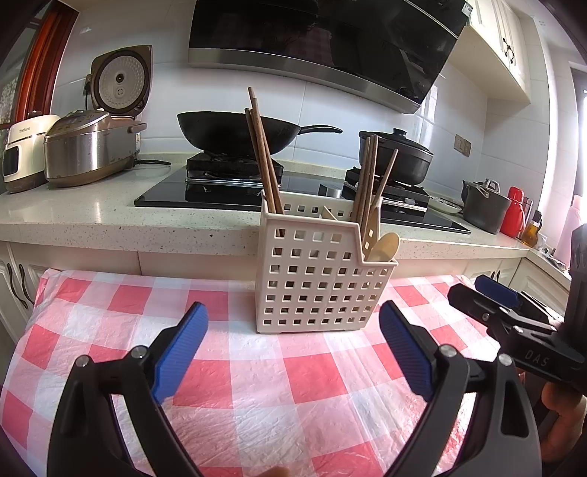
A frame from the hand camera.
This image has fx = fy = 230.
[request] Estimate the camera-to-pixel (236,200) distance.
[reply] 373 millimetres
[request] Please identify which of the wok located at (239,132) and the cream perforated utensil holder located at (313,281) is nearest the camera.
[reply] the cream perforated utensil holder
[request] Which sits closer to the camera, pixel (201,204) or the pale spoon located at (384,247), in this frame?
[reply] the pale spoon located at (384,247)
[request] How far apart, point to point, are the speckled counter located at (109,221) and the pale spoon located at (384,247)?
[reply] 352 millimetres
